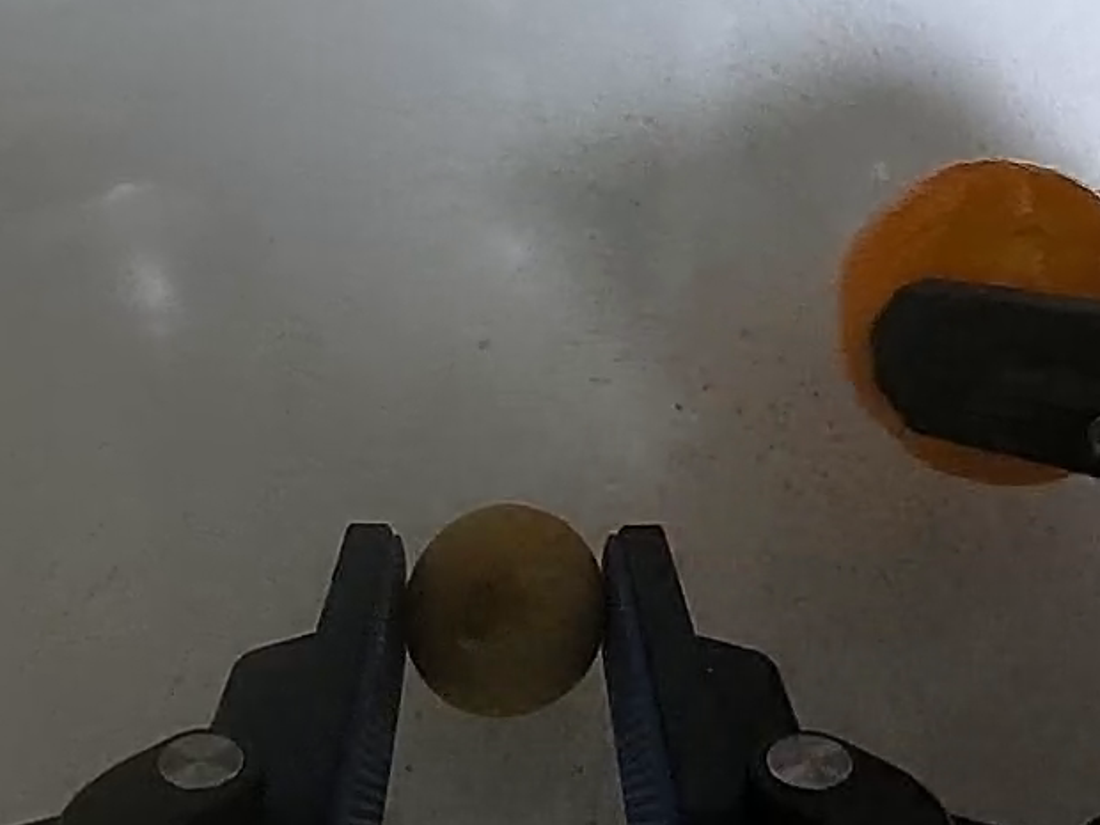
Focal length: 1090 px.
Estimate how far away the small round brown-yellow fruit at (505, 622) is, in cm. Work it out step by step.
Real span ≈ 2.4 cm
Edges: (505, 502), (505, 719)
Span in pixels = 719 − 502 = 217 px
Distance = focal length × real span / span in pixels = 1090 × 2.4 / 217 = 12.1 cm
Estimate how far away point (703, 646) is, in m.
0.095
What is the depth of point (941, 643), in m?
0.144
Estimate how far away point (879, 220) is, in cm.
14.0
